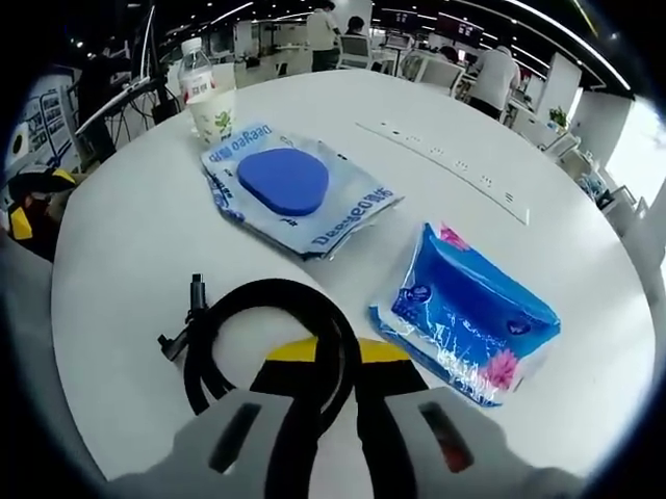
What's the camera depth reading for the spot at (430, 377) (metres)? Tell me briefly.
Roughly 0.113 metres from the viewpoint.
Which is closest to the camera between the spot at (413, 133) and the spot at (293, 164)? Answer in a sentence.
I'd say the spot at (293, 164).
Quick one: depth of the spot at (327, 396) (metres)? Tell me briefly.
0.096 metres from the camera.
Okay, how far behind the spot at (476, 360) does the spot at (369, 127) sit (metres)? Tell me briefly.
Roughly 0.193 metres.
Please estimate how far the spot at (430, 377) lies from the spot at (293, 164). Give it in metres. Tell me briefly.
Roughly 0.218 metres in a straight line.
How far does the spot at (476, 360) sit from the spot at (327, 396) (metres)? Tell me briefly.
Approximately 0.101 metres.
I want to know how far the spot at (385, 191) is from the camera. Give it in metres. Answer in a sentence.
It's 0.189 metres away.
